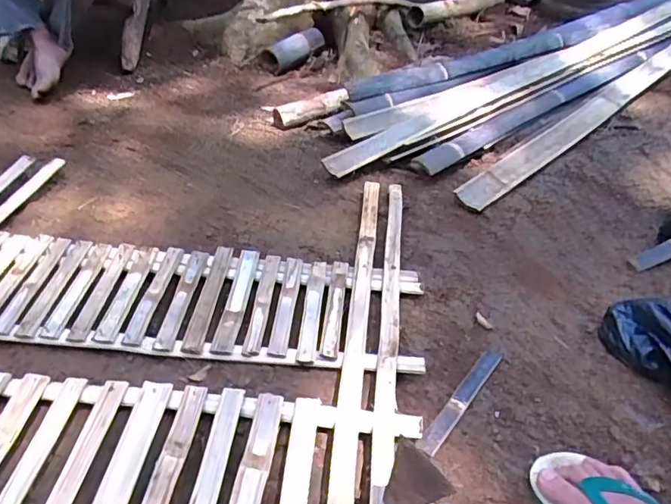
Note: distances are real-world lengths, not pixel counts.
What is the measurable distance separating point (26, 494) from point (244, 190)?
2.221 ft

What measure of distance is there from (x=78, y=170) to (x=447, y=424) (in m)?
0.907

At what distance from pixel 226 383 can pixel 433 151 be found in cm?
67.6

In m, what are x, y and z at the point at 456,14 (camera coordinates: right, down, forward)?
(0.412, -0.808, 1.887)

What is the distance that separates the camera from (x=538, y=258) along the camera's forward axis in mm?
1005

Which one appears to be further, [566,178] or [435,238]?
[566,178]

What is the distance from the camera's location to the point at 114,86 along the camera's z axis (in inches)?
62.48

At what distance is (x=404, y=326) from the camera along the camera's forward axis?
84.3cm

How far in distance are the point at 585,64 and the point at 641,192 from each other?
488mm

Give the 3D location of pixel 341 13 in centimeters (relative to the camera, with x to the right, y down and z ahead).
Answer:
(1.8, -74.4, 172.6)

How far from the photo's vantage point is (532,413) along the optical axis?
0.744 meters

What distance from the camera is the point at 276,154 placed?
4.128 ft

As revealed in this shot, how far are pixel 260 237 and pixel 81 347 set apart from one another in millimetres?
357

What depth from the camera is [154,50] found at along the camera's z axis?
2.083m

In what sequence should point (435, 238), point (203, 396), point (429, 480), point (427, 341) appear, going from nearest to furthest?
point (429, 480)
point (203, 396)
point (427, 341)
point (435, 238)

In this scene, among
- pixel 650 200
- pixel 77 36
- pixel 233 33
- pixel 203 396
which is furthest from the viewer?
pixel 233 33

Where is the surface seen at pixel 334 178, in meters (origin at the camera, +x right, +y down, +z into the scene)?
(-0.002, -0.152, 1.143)

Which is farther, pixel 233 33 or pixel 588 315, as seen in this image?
pixel 233 33

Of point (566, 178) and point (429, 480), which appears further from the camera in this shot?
point (566, 178)

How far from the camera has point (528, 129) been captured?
1314mm

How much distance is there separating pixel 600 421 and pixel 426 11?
1.475m

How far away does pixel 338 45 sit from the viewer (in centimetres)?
189.5

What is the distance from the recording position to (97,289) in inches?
33.50
